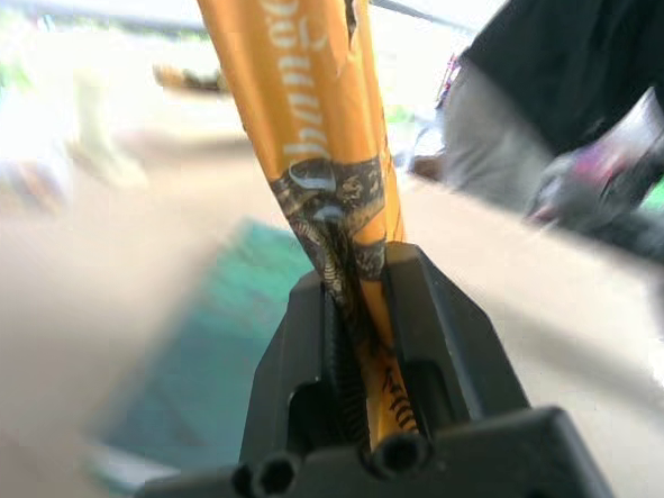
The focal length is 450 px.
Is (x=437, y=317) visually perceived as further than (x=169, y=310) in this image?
No

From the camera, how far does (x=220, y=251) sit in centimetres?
38.0

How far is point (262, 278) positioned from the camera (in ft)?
1.093

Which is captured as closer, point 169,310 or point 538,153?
point 169,310

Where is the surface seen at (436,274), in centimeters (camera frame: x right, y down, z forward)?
(1.7, 0.4, 7.4)

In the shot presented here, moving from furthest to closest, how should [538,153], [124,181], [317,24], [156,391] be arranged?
[538,153] → [124,181] → [156,391] → [317,24]

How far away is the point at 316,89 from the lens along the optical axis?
0.063 metres

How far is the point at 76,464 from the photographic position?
0.195 meters

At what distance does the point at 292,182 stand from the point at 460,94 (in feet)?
3.170

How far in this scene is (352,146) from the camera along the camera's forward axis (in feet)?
0.208

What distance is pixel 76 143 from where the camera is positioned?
418mm

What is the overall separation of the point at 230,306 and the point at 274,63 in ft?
0.796

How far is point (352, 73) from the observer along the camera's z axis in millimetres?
63

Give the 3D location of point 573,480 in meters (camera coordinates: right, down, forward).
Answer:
(0.025, 0.024, 0.045)

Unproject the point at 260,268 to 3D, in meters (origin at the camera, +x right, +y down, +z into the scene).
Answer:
(-0.056, 0.015, 0.343)

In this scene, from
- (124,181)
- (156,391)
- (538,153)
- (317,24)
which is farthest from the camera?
(538,153)

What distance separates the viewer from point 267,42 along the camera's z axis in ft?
0.205

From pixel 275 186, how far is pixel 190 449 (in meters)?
0.177

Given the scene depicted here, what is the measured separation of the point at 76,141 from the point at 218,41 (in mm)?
433

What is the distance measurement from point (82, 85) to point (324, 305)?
18.35 inches

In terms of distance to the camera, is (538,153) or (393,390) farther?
(538,153)

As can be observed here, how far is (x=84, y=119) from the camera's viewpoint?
1.427 feet
